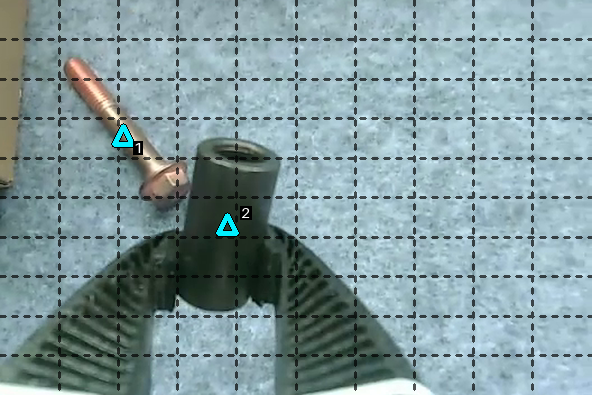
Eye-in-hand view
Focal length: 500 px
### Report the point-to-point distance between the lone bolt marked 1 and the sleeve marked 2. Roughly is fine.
0.10 m

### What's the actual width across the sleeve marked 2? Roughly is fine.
0.02 m

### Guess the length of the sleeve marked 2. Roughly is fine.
0.04 m

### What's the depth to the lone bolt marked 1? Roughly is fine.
0.20 m

